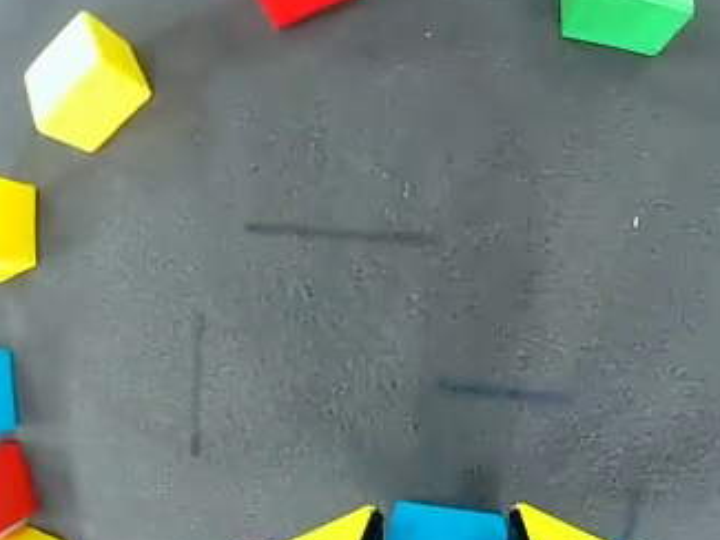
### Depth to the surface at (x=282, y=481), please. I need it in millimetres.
123 mm

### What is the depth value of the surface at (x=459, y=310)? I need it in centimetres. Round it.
12 cm

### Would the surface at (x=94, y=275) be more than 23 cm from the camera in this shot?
no

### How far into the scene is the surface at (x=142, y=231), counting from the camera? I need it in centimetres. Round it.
14 cm

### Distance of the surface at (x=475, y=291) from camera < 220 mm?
yes

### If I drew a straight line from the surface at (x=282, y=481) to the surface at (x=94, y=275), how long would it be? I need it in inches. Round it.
4 in

